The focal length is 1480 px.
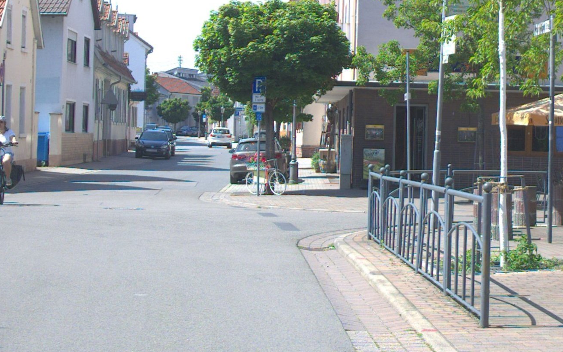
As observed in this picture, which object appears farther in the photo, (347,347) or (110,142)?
(110,142)

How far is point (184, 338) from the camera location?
10.6 meters

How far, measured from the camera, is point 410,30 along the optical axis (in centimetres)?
4029

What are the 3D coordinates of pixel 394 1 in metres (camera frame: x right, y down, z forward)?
(3.06, -4.71, 40.29)

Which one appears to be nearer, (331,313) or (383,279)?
(331,313)

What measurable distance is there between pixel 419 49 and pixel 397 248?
71.2ft

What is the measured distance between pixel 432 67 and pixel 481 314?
79.7 ft

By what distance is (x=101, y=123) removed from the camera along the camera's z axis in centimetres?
6490

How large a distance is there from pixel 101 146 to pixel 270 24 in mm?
28150

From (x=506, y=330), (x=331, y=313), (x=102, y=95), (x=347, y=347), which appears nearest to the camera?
(x=347, y=347)

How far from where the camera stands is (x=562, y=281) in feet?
46.1

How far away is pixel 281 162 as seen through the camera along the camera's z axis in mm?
38314

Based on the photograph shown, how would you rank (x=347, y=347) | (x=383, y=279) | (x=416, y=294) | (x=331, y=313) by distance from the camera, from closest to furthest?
(x=347, y=347), (x=331, y=313), (x=416, y=294), (x=383, y=279)

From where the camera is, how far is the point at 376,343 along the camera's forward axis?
33.9ft

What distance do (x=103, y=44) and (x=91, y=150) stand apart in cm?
567

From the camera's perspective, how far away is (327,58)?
37060 mm

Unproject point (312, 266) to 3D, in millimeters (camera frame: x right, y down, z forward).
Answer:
(352, 1018, 16846)

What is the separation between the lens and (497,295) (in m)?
13.0

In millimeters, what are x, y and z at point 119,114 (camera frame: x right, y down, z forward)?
(-8309, -3158, 75976)

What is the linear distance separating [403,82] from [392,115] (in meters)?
4.10

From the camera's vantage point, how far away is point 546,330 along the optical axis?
10.7 metres

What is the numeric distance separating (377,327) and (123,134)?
6522 centimetres

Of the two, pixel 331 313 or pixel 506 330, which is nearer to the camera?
pixel 506 330
